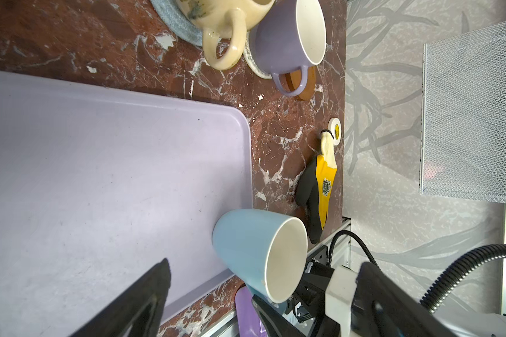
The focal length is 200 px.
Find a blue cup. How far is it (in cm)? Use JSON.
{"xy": [259, 240], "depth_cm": 20.1}
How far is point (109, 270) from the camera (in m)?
0.180
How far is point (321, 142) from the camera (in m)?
0.474
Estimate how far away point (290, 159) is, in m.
0.407
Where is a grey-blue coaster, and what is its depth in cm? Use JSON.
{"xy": [189, 34], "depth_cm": 22.8}
